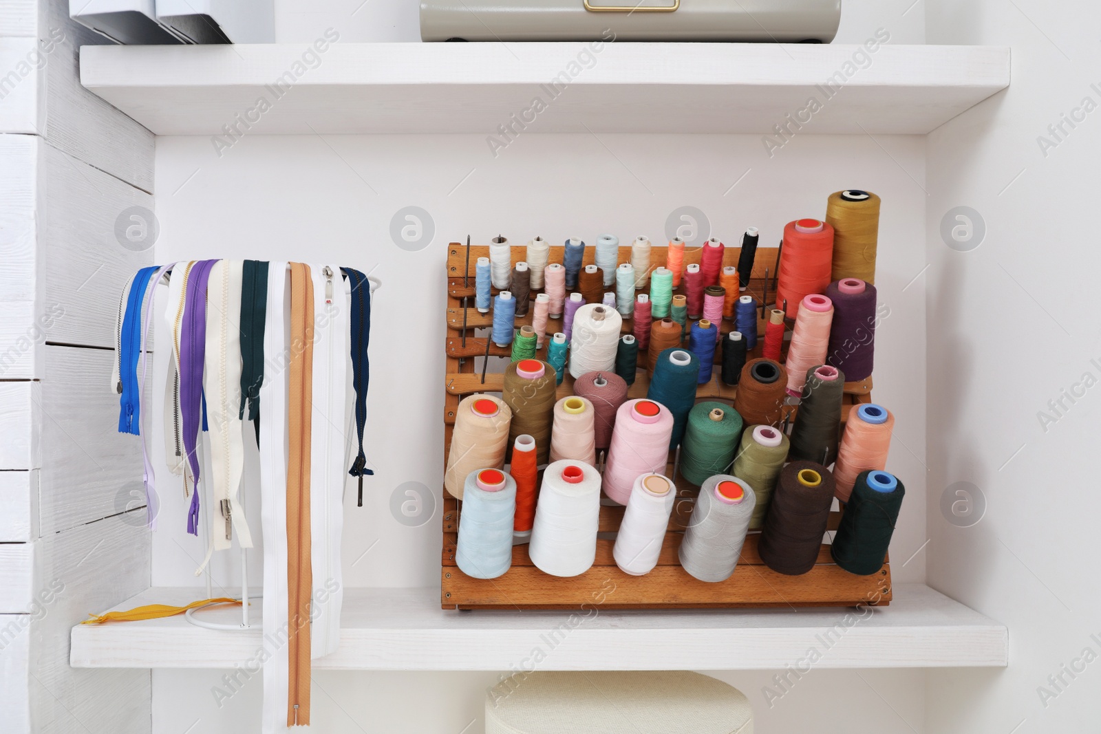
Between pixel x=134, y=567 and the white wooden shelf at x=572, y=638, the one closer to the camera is the white wooden shelf at x=572, y=638.
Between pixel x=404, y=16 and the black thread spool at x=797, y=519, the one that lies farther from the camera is pixel x=404, y=16.
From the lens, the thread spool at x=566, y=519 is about 724 mm away.
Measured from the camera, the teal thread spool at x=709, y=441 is 754 mm away.
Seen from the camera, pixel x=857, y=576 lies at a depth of 786 mm.
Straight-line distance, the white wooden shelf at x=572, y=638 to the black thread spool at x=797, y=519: 223 mm.
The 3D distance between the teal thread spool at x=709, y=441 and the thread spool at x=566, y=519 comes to 148 mm.
